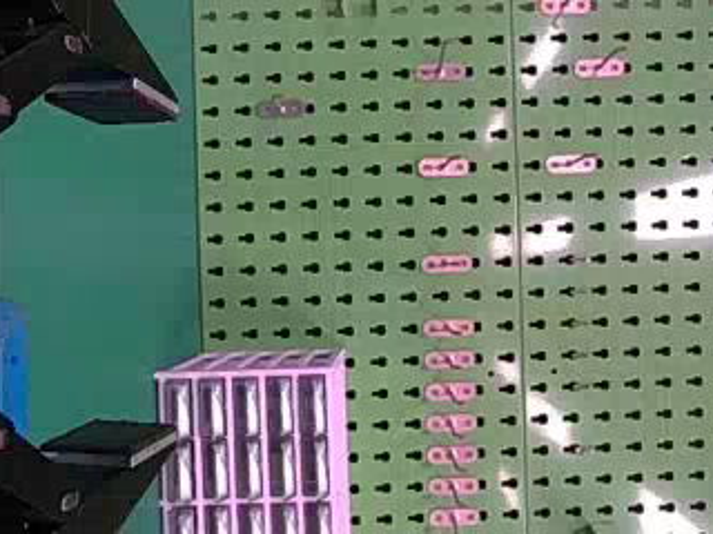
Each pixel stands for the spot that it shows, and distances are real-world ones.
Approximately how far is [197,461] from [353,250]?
357mm

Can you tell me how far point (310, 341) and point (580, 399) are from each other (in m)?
0.430

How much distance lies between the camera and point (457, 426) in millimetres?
735

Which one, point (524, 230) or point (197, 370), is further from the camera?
point (524, 230)

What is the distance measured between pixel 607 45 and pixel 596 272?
0.356 m

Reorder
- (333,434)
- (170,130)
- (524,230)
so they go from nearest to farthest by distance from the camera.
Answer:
(333,434) < (170,130) < (524,230)

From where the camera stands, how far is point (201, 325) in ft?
2.496

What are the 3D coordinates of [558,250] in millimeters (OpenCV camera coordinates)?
(314, -26, 725)

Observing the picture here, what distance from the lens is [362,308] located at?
0.747 metres

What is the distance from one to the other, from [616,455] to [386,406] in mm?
369

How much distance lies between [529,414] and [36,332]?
0.642 m

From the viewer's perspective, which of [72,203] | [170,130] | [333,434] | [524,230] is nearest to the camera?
[72,203]

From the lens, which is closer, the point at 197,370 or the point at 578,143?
the point at 197,370

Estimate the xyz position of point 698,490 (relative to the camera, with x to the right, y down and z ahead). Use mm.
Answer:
(539, 354, 708)

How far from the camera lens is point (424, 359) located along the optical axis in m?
0.740

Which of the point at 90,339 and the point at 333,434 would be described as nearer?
the point at 90,339

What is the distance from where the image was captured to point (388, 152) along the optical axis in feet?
2.443

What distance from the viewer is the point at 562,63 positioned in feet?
2.375

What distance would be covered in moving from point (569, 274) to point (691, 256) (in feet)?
0.681

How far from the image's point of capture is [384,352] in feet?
2.441

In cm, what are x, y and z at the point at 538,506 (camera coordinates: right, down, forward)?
(28.5, 37.6, 72.6)

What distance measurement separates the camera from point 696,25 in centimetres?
70.9

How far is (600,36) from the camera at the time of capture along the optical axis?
721mm
